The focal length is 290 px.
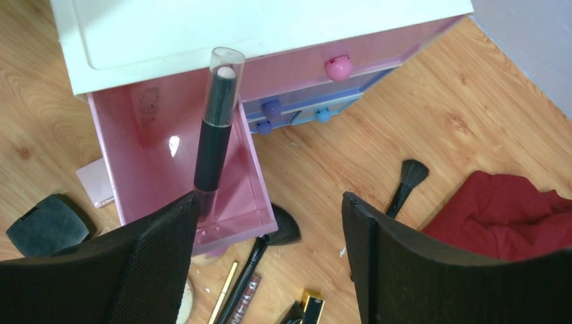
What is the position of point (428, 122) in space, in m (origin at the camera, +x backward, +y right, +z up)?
(-0.433, 0.218, 0.057)

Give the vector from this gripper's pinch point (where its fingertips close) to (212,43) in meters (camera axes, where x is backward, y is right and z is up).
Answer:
(-0.001, -0.031, 0.080)

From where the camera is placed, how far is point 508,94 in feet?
1.511

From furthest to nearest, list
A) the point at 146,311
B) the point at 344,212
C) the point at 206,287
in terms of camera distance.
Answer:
the point at 206,287, the point at 344,212, the point at 146,311

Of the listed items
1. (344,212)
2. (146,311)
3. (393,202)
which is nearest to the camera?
(146,311)

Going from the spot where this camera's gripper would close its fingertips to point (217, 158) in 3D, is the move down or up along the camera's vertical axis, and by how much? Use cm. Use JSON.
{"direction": "up", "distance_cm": 2.1}

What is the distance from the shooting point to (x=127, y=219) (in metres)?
0.143

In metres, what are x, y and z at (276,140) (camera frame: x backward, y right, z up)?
(-0.394, -0.009, 0.027)

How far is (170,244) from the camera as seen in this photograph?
107 millimetres

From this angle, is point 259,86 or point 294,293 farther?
point 294,293

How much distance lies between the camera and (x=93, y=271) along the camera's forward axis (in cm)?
6.4

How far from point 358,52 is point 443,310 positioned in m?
0.177

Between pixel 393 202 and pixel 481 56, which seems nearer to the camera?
pixel 393 202

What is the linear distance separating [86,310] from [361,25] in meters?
0.172

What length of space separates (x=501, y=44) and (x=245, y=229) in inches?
20.69

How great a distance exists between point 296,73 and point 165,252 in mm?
148

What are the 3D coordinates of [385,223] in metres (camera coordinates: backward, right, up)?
(-0.099, 0.035, -0.021)

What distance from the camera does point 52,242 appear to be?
323 millimetres

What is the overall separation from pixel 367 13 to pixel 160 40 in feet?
0.376

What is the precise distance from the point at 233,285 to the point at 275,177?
147 mm

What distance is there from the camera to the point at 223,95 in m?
0.145

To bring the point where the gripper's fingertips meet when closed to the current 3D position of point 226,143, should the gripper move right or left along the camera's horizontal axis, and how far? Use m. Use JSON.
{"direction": "left", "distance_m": 0.025}

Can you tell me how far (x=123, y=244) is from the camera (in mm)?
79

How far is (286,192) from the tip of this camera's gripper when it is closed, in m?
0.242

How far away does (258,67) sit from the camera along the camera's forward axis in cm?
17.7

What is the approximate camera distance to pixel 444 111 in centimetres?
44.0
